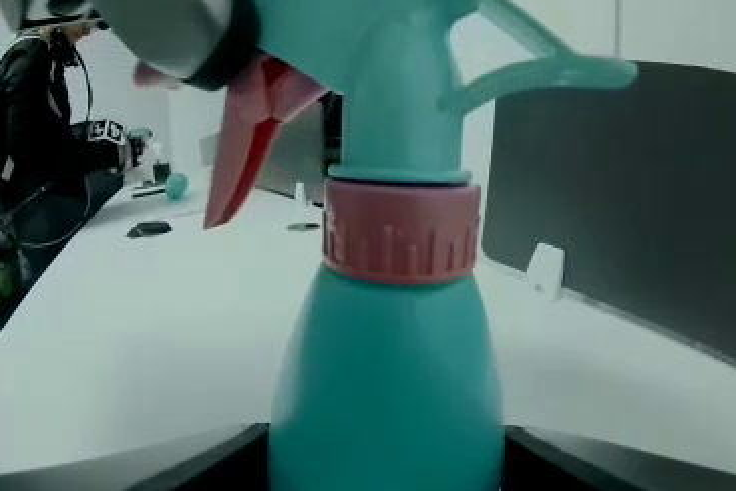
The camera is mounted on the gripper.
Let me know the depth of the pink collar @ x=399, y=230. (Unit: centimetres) ~6.7 cm.
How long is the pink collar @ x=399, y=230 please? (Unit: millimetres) ~39 mm.
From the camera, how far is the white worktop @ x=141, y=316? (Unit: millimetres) ~267 mm.
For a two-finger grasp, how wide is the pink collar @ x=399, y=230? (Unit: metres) ~0.023 m.
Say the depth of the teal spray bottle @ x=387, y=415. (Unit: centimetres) ~6.8 cm.
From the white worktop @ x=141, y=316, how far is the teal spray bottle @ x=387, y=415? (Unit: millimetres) ~328 mm.
